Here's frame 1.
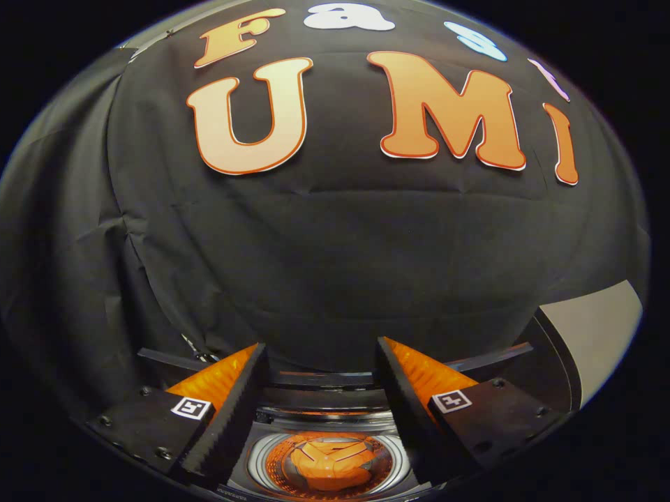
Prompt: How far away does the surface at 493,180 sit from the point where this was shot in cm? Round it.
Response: It's roughly 40cm from the lens.

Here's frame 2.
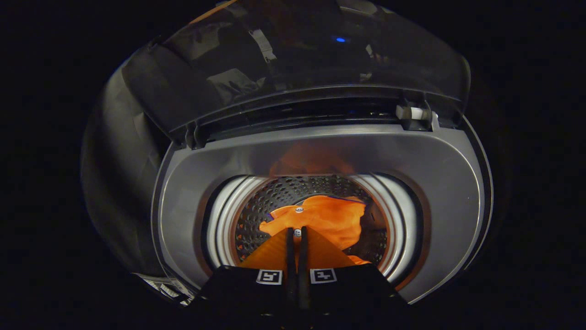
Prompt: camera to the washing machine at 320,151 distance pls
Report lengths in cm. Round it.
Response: Close to 12cm.

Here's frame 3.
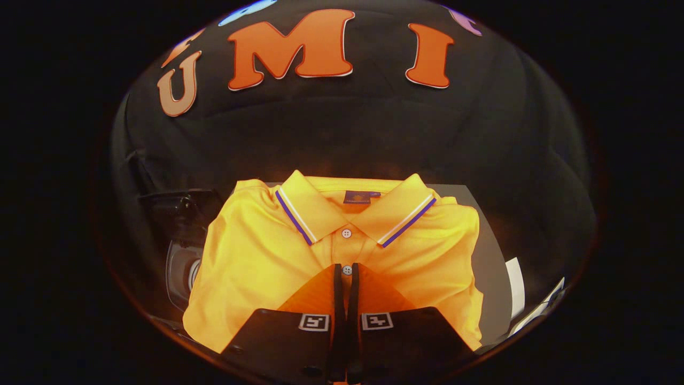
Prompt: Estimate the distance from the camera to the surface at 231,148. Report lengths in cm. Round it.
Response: It's 53cm away.

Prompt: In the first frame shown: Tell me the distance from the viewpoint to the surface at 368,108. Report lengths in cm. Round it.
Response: About 36cm.

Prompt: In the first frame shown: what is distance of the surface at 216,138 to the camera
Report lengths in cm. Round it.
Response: 42cm from the camera.

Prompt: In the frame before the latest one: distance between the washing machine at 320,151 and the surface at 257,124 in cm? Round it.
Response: Looks like 6cm.

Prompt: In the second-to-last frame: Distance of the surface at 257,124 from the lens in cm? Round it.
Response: Around 13cm.

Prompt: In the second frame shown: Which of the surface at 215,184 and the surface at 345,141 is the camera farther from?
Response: It's the surface at 215,184.

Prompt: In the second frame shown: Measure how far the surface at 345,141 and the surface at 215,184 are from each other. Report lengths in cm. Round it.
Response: Close to 18cm.

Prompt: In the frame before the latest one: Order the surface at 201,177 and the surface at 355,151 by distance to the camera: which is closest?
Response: The surface at 355,151, it seems.

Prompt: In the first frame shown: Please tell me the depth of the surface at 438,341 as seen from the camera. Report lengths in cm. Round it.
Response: It's roughly 63cm from the lens.

